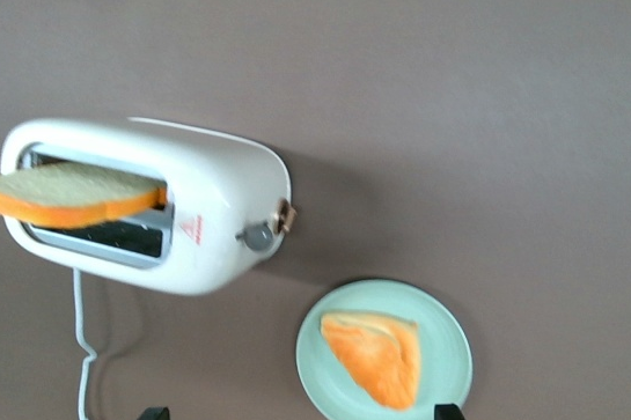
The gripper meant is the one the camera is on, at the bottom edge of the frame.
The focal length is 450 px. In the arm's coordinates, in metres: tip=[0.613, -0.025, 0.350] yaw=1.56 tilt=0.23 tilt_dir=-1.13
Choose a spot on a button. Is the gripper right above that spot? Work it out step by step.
Button: at (257, 236)
Spot straight below the gripper: (392, 225)
Error right in the image ≈ -0.100 m
Error up in the image ≈ 0.014 m, after correcting for the viewing angle (in raw pixels, the point is below the landing spot)
Image right, in the arm's axes = (cos(yaw), sin(yaw)) = (cos(1.56), sin(1.56)) = (0.011, 1.000)
Image up, in the arm's axes = (-sin(yaw), cos(yaw)) = (-1.000, 0.011)
Move = error right × image right + error up × image up = -0.100 × (0.011, 1.000) + 0.014 × (-1.000, 0.011) = (-0.015, -0.100) m
Target = tip + move = (0.613, -0.025) + (-0.015, -0.100) = (0.598, -0.125) m
Distance to move = √((-0.015)² + (-0.100)²) = 0.101 m
Lined up (within 0.02 m)? 0.101 ≥ 0.02, so no
